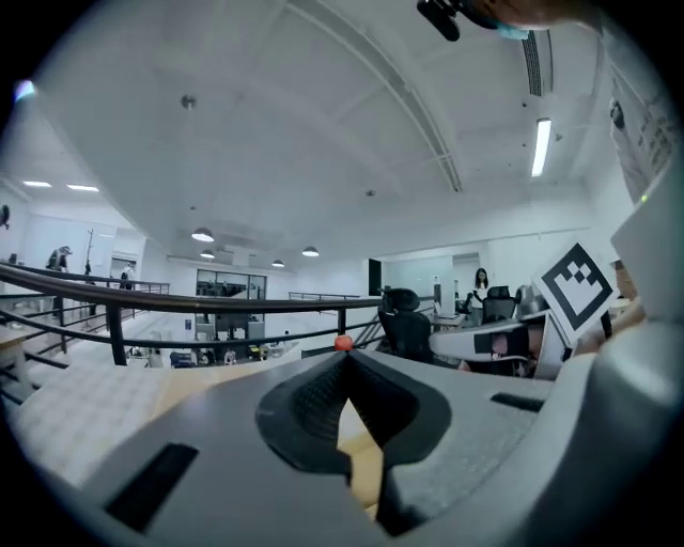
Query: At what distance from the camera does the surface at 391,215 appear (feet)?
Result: Around 14.1 feet
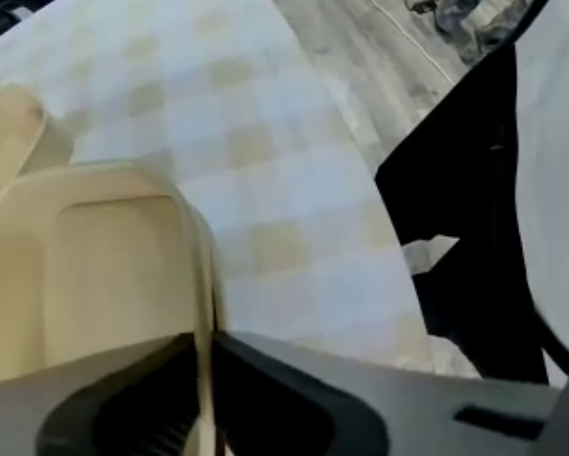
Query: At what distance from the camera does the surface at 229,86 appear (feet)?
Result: Around 0.7 feet
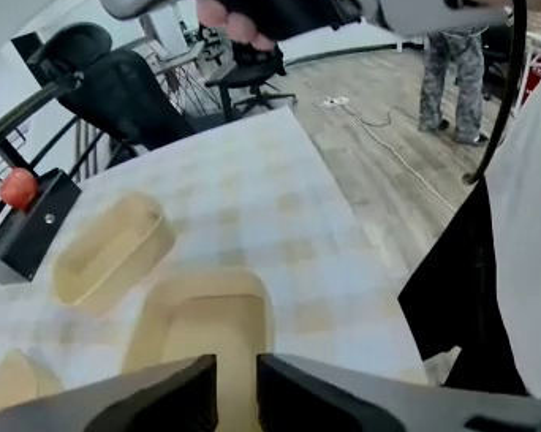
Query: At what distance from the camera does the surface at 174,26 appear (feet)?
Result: Around 11.2 feet
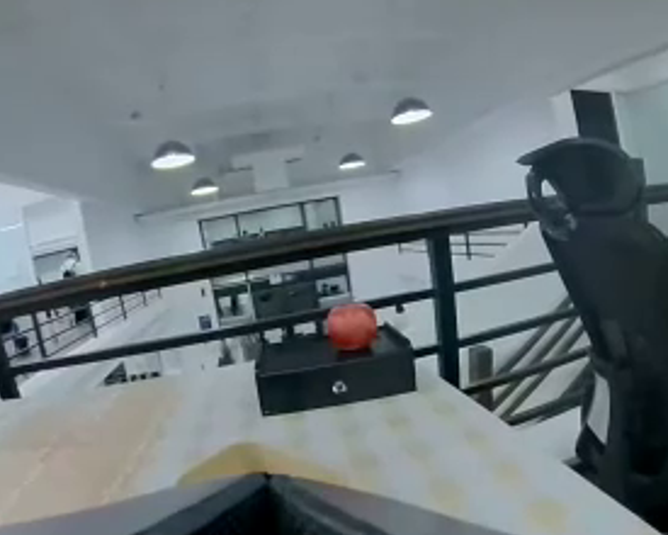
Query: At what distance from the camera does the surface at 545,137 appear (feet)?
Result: Around 14.4 feet
